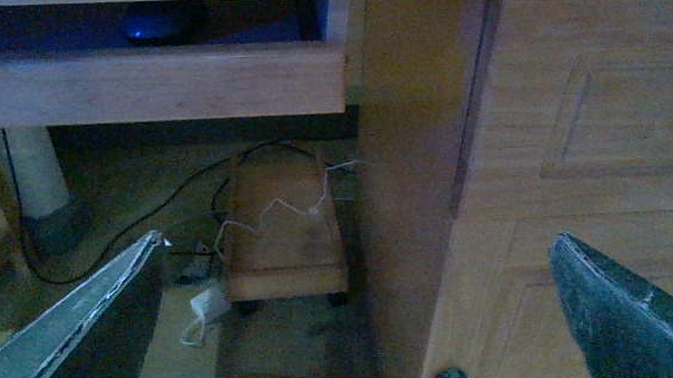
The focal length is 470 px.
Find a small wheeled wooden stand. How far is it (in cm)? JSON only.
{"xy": [286, 234], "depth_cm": 105.7}
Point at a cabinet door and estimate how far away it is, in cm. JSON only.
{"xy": [576, 198], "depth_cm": 41.0}
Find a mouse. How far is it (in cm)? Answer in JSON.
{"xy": [155, 24], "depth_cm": 31.6}
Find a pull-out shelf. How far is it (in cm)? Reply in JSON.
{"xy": [139, 85], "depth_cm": 32.2}
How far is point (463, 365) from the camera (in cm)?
54.4
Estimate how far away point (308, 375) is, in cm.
87.2
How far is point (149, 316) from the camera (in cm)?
9.2
